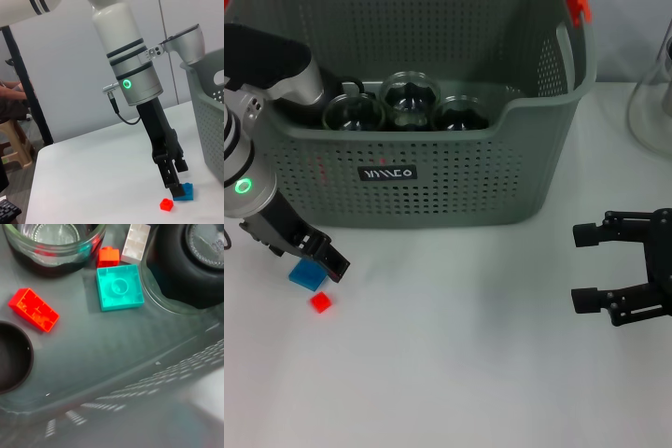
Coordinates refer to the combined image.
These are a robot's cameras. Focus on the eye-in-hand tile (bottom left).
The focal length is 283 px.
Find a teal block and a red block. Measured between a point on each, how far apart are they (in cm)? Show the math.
Teal block: pixel (119, 287), depth ≈ 21.7 cm
Red block: pixel (34, 310), depth ≈ 20.5 cm
Offset across the image ≈ 6.6 cm
Depth offset = 21.7 - 20.5 = 1.2 cm
Distance = √(offset across the image² + depth offset²) = √(6.6² + 1.2²) = 6.7 cm
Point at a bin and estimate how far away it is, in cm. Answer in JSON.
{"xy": [88, 349], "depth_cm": 21.3}
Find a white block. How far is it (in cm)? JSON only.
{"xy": [135, 242], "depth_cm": 22.2}
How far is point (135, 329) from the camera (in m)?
0.219
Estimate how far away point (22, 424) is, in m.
0.198
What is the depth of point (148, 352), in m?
0.215
